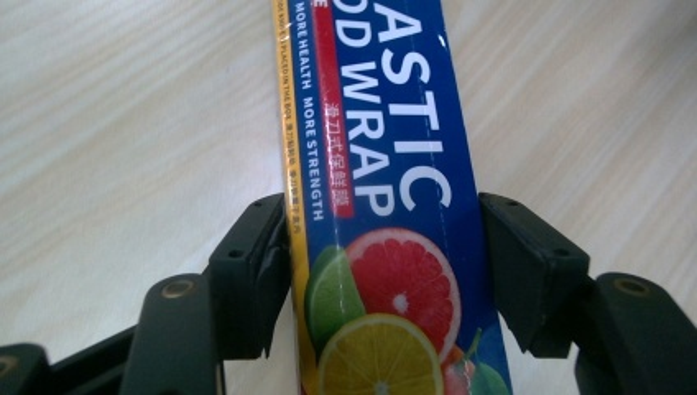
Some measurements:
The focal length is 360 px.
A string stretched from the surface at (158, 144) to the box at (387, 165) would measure 3.8 in.
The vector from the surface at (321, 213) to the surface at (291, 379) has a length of 3.0 in.
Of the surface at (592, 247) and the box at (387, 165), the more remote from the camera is the surface at (592, 247).
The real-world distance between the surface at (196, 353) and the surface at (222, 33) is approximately 5.4 in.
